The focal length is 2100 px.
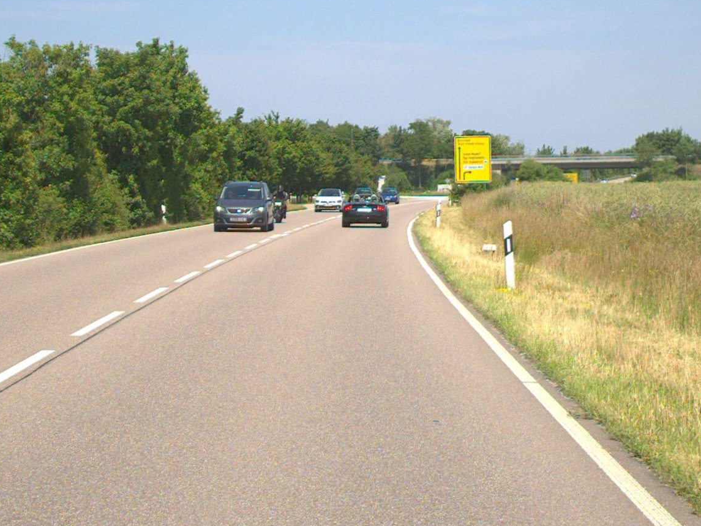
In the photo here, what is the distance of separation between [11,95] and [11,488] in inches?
1725

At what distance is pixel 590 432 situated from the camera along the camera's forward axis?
13.1m

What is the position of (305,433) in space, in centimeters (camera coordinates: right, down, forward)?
(-28, 103, 1286)

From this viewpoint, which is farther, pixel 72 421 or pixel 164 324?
pixel 164 324

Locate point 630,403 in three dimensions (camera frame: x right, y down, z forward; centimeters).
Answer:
(188, 94, 1411)

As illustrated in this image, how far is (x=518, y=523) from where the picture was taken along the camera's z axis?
9.53 m

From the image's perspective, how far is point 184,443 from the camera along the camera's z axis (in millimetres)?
12337

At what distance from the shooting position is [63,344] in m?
19.4

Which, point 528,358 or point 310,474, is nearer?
point 310,474

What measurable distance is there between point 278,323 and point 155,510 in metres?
13.1

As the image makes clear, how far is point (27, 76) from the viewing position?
55.6 metres

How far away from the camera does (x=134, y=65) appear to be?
259 ft

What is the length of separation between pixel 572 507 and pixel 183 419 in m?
4.09

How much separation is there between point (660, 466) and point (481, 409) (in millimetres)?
2866

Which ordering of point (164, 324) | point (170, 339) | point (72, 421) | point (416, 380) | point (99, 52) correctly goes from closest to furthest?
point (72, 421) → point (416, 380) → point (170, 339) → point (164, 324) → point (99, 52)

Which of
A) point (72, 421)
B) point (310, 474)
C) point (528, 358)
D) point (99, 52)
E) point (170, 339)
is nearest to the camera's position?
point (310, 474)

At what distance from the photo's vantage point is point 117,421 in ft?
44.1

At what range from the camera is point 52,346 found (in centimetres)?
1938

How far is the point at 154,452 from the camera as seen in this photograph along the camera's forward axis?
11.9 metres

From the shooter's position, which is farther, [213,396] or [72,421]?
[213,396]

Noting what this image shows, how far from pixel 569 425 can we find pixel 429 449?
1531 mm

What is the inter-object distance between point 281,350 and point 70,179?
145 feet

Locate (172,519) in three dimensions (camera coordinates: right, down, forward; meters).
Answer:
(-0.81, 1.15, 9.52)
